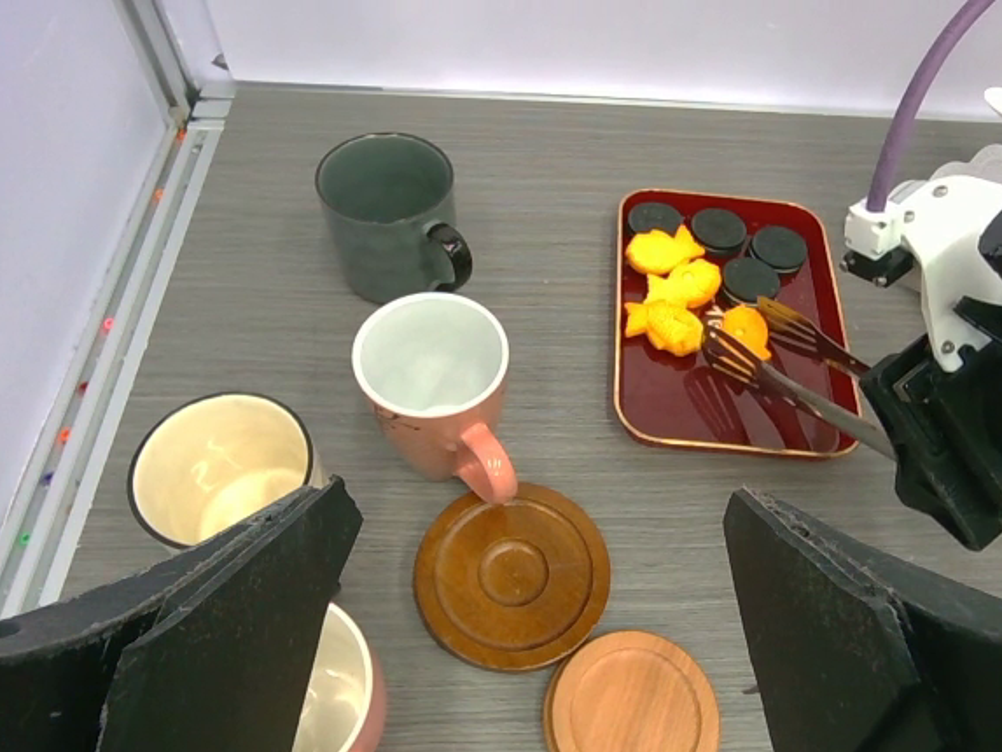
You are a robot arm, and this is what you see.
Q1. To put the dark red tray at column 674, row 401 dead centre, is aiming the camera a bit more to the left the correct fix?
A1. no

Q2. Is the cream mug at column 222, row 455 the wrong answer to 'which is more to the left in this image, the cream mug at column 222, row 455 or the pink mug at column 432, row 348?'
A2. no

Q3. If the robot kept only the left half of the image, would the cream mug at column 222, row 455 still be visible?
A3. yes

Q4. Which way should the dark red tray at column 674, row 401 slide to reach the farther side edge of the photo, left or right?
A4. left

